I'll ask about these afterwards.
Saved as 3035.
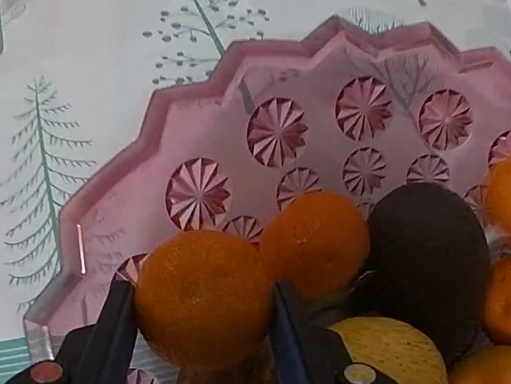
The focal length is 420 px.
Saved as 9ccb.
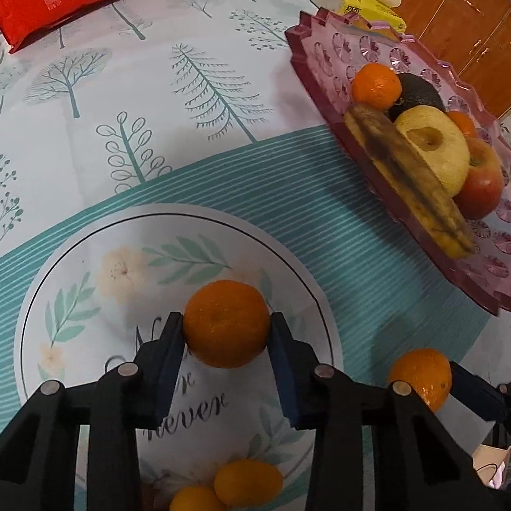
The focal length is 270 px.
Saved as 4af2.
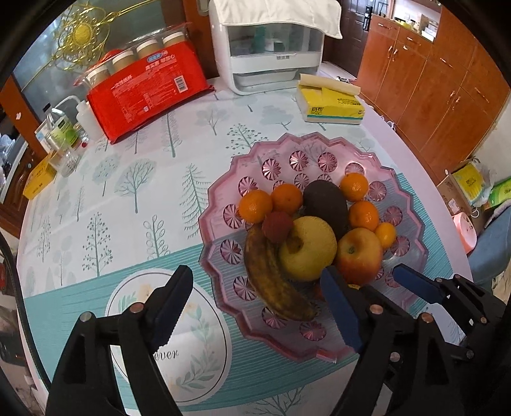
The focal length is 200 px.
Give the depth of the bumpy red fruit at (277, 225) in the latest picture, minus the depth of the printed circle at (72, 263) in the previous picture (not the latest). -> 2.0 inches
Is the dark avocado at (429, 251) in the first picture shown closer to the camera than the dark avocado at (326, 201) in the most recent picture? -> yes
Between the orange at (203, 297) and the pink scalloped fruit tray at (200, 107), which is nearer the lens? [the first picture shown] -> the orange
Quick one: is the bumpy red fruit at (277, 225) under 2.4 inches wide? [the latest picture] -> yes
